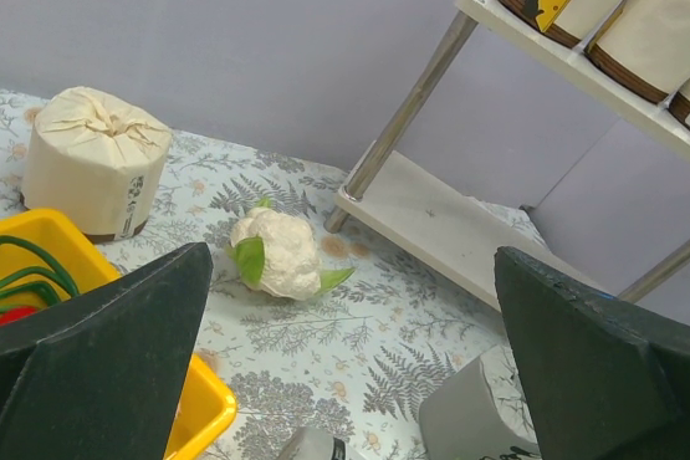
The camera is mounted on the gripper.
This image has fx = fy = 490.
Prompt: Would the yellow tray near (x=209, y=408) be close enough for the gripper fingertips to reach if they can move at most 20 inches in a straight line? Write 1 for yes and 0 for no.
Response: 1

Prompt: Is the labelled cream roll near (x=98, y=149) to the right of the yellow tray near (x=209, y=408) or to the left of it, in the image?
Response: Left

Prompt: Vertically in the image, from the labelled cream roll to the yellow tray near (x=209, y=408): up or down?
Response: Down

